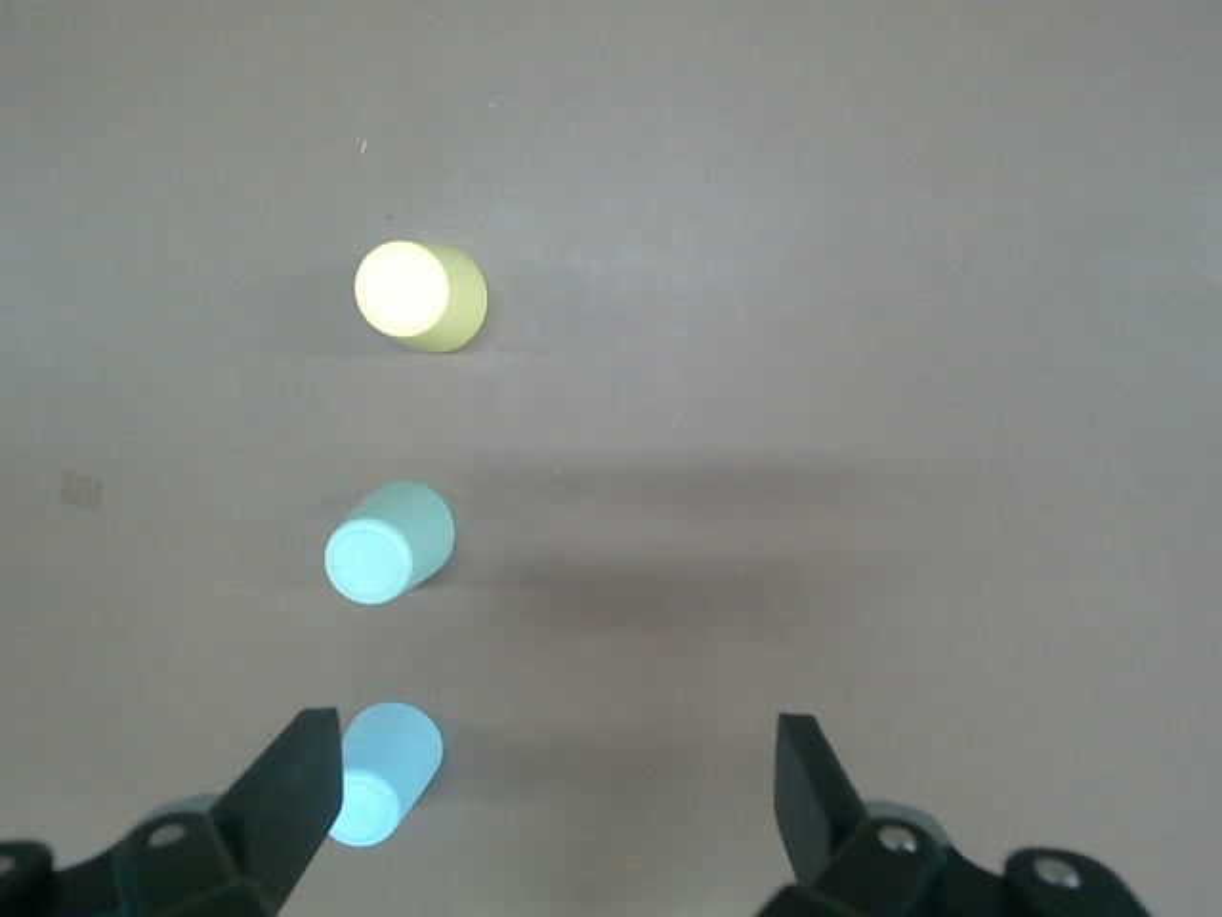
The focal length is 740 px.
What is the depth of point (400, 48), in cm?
49.8
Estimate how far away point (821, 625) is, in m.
0.56
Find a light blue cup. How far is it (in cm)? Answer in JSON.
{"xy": [396, 539], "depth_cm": 46.5}
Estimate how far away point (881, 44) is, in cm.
49.7
